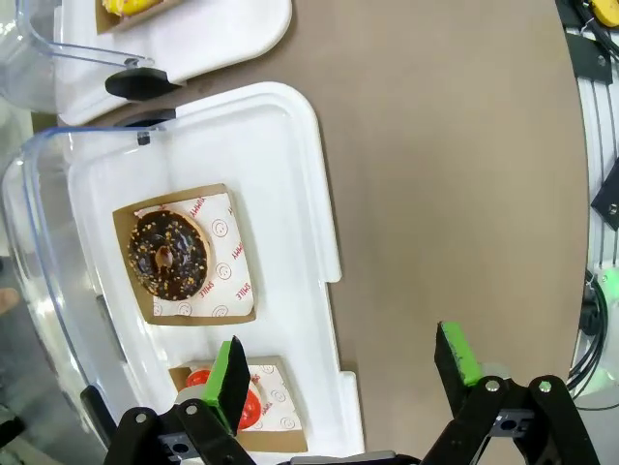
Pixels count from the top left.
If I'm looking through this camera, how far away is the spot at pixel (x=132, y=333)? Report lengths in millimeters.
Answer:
408 millimetres
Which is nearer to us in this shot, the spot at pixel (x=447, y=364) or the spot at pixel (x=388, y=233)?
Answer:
the spot at pixel (x=447, y=364)
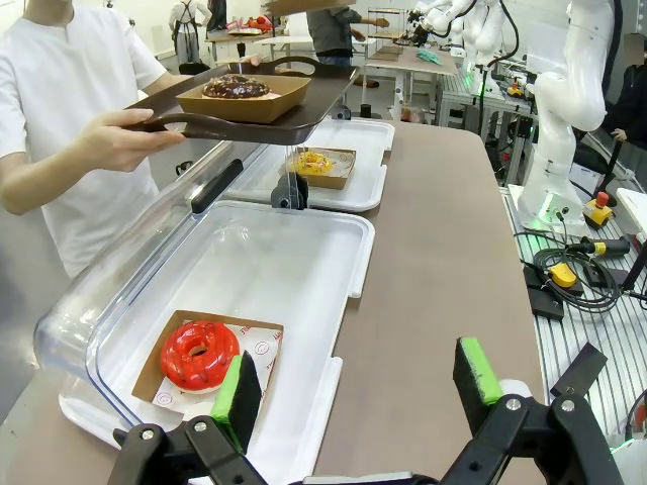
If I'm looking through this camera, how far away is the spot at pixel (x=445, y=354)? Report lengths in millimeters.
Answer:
420 millimetres
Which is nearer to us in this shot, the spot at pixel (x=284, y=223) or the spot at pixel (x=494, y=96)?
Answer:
the spot at pixel (x=284, y=223)
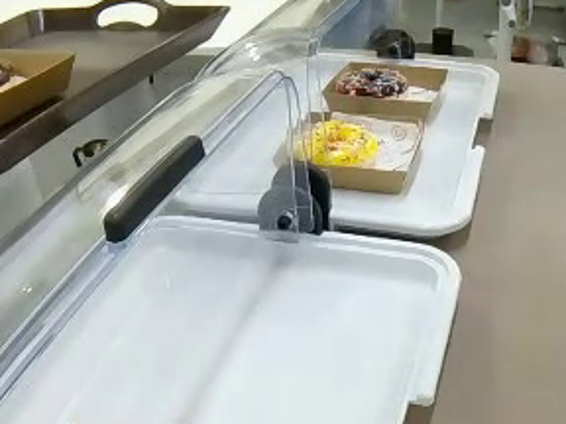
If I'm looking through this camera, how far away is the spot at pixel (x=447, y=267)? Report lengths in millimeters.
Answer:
571 millimetres
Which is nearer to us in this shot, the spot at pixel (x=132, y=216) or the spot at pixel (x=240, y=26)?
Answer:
the spot at pixel (x=132, y=216)
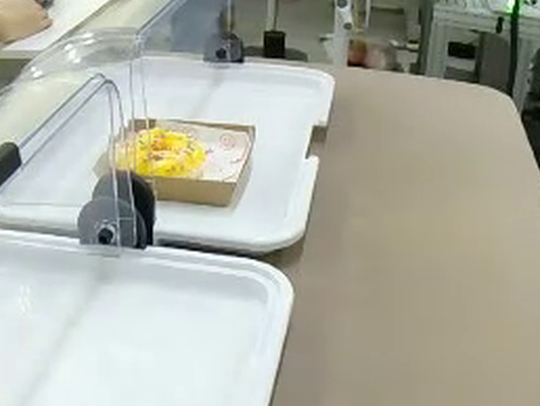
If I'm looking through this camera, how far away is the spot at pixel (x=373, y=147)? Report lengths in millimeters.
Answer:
880 millimetres
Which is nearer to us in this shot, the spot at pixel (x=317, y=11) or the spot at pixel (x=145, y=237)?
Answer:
the spot at pixel (x=145, y=237)
